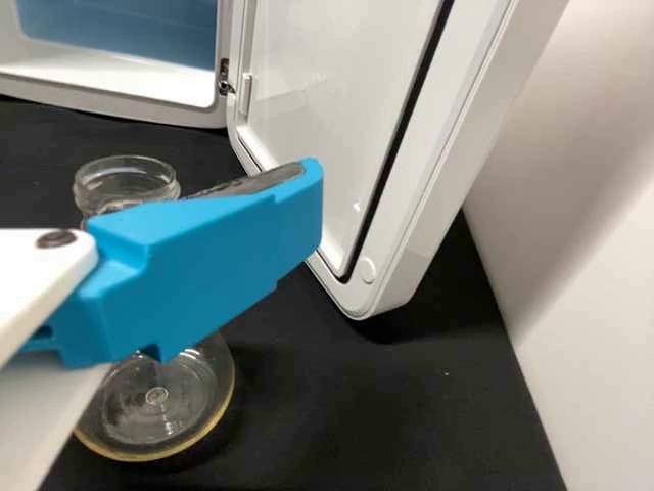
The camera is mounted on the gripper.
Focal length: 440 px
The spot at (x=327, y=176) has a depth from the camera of 29.6 centimeters.
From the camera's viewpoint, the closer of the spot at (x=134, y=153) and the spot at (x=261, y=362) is the spot at (x=261, y=362).
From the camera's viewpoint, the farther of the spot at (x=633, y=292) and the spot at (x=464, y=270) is the spot at (x=464, y=270).
